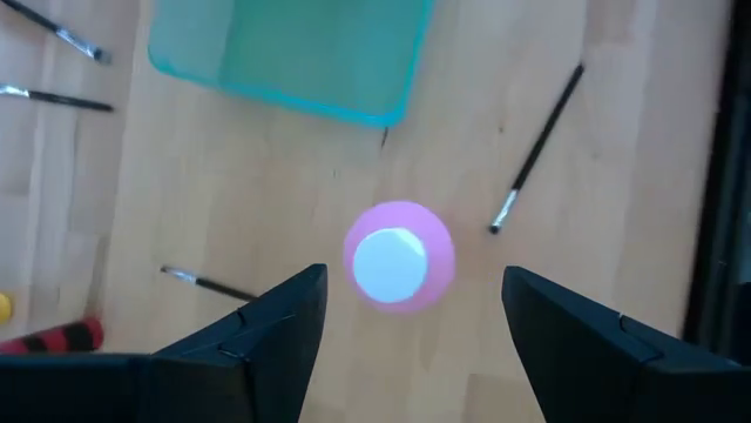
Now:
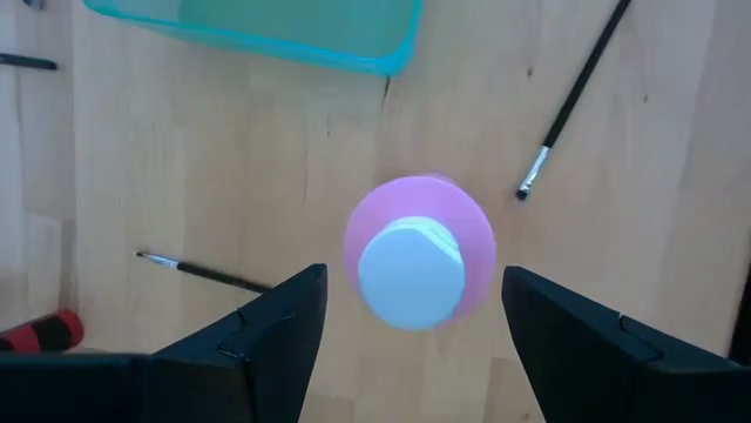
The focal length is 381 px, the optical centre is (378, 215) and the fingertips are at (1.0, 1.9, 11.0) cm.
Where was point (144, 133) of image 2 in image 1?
[178, 167]
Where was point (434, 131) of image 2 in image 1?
[422, 175]
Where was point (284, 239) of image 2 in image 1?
[290, 260]
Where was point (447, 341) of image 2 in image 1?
[430, 356]
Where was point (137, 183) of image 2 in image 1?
[168, 208]
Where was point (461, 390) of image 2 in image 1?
[441, 403]
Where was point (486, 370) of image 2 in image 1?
[464, 385]
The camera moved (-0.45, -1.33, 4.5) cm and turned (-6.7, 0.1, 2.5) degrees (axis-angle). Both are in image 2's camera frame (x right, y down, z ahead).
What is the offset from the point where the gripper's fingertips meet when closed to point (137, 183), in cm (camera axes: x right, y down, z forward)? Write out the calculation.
In image 1: (168, 208)
Lens distortion: small
Without the rotation = (168, 208) rotated by (6.7, -0.1, -2.5) degrees = (164, 172)
Shift in x = 164 − 137 = 27 px
Pixels from centre = 164 − 378 = -214 px
Depth = (focal length × move right − pixels from centre × move ahead) / shift = (381 × (-0.45) − (-214) × 4.5) / 27 = (-171.45 − (-963)) / 27 = 791.55 / 27 = 29.3 cm
Right of the camera ≈ -18.8 cm
Down from the camera ≈ -2.5 cm
From the fingertips = (right, down, depth) − fingertips = (-18.8, -2.5, 29.3) − (1.0, 1.9, 11.0) = (-19.8, -4.4, 18.3) cm
If I closed now, would that point be between the fingertips? no
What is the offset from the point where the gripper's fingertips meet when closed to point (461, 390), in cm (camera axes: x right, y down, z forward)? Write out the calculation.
In image 1: (441, 403)
Lens distortion: small
Without the rotation = (441, 403) rotated by (6.7, -0.1, -2.5) degrees = (444, 348)
Shift in y = 348 − 390 = -42 px
Pixels from centre = 348 − 215 = 133 px
Depth = (focal length × move down − pixels from centre × move ahead) / shift = (381 × (-1.33) − 133 × 4.5) / (-42) = (-506.73 − 598.5) / (-42) = -1105.23 / (-42) = 26.3 cm
Right of the camera = (x − centre x) × depth / focal length = (461 − 378) × 26.3 / 381 = 5.7 cm
Down from the camera = (y − centre y) × depth / focal length = (390 − 215) × 26.3 / 381 = 12.1 cm
From the fingertips = (right, down, depth) − fingertips = (5.7, 12.1, 26.3) − (1.0, 1.9, 11.0) = (4.7, 10.2, 15.3) cm
If I closed now, would that point be between the fingertips? no
